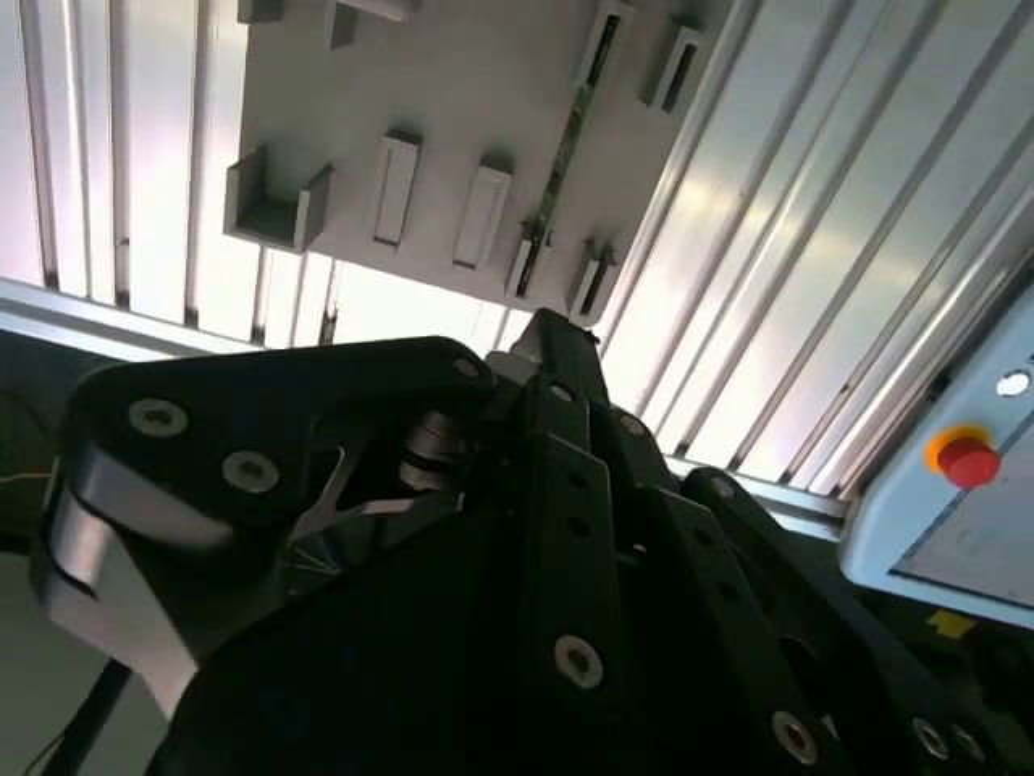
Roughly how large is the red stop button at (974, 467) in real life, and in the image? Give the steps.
Actual span ~ 3.2 cm
Edges: (949, 442), (990, 483)
Span in the image = sqrt((990 - 949)**2 + (483 - 442)**2) = 58 px
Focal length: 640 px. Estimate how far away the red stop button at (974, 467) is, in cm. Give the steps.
Depth = focal length * actual span / span in the image = 640 * 3.2 / 58 = 35.3 cm
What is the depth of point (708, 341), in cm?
38.3
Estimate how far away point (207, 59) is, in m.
0.304
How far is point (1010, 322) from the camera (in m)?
0.340
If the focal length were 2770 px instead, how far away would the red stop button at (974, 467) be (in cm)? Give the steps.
Depth = focal length * actual span / span in the image = 2770 * 3.2 / 58 = 152.8 cm
